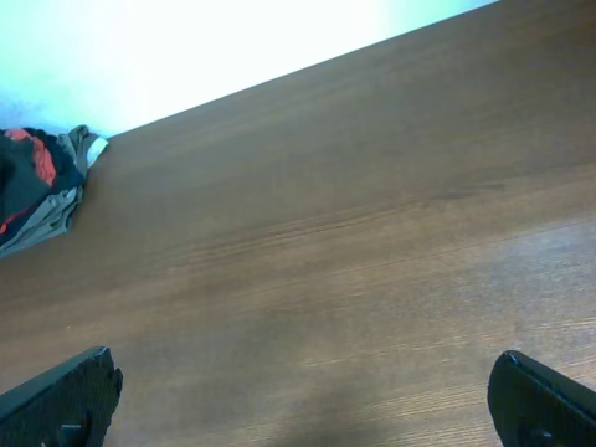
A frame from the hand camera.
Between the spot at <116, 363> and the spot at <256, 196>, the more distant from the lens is the spot at <256, 196>.
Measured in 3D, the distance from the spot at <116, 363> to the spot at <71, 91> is 58.4cm.
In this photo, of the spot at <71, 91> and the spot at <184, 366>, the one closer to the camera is the spot at <184, 366>.
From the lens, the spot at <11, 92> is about 81.8cm away.
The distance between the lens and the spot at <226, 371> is 47.7cm.
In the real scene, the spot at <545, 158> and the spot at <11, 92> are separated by 96.7cm, point to point.
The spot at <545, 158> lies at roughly 50.1cm from the camera.
